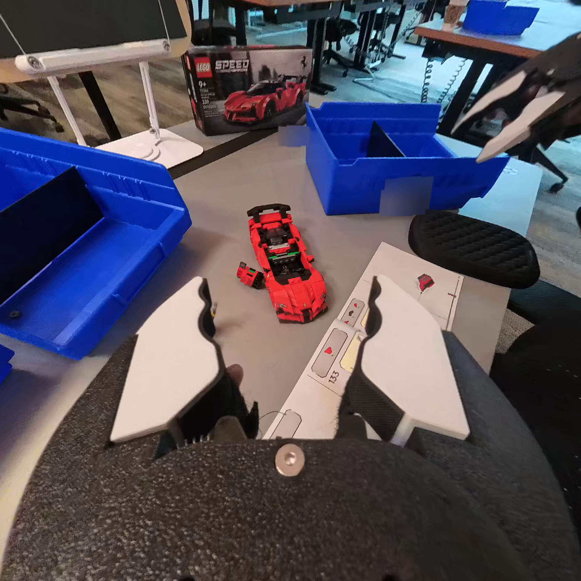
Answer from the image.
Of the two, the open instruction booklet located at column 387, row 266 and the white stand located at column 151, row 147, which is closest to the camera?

the open instruction booklet

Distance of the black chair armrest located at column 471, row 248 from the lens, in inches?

14.4 in

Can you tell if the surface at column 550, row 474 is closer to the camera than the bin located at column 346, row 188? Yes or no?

yes

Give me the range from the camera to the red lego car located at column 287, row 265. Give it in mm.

339 mm

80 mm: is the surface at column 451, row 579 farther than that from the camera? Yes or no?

no

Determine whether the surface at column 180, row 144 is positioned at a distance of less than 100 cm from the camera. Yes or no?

yes

